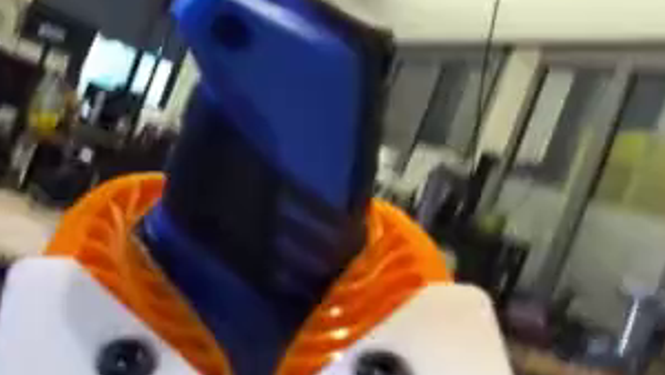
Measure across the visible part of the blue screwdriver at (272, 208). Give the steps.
Real size ≈ 4.0 cm
Edge pixels: (164, 191), (365, 223)
Size in pixels = sqrt((365 - 164)^2 + (223 - 191)^2) = 204 px
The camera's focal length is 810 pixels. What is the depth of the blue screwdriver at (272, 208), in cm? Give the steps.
Depth = focal length * real size / size in pixels = 810 * 4.0 / 204 = 15.9 cm
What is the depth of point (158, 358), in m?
0.126
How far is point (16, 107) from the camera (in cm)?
502.6
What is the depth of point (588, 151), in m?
6.296
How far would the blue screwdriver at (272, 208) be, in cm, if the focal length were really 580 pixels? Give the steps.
Depth = focal length * real size / size in pixels = 580 * 4.0 / 204 = 11.4 cm
